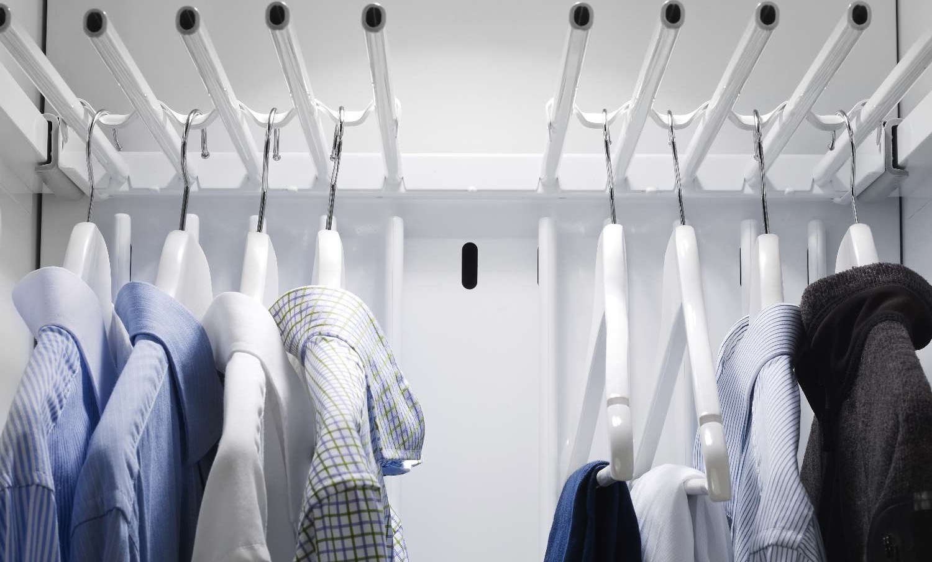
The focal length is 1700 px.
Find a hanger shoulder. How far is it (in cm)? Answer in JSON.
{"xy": [702, 365], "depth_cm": 111.3}
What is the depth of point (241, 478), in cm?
100.2
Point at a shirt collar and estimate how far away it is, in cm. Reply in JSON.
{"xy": [376, 362], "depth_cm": 113.2}
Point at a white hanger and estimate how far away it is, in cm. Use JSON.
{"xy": [674, 349], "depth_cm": 124.6}
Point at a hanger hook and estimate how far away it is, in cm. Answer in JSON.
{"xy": [266, 169], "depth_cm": 127.4}
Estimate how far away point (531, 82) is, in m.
1.50
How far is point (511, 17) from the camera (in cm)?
151.5
